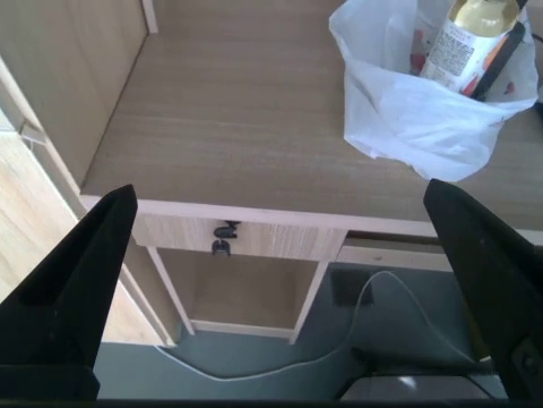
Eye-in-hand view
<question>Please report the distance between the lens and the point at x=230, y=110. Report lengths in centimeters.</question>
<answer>49.1 centimeters</answer>
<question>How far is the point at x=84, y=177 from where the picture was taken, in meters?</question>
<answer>0.412 meters</answer>
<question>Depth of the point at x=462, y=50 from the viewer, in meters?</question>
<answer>0.423 meters</answer>
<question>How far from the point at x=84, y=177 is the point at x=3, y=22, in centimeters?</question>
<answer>17.8 centimeters</answer>
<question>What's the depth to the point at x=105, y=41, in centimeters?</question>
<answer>44.4 centimeters</answer>
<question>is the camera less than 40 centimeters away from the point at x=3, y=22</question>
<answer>yes</answer>
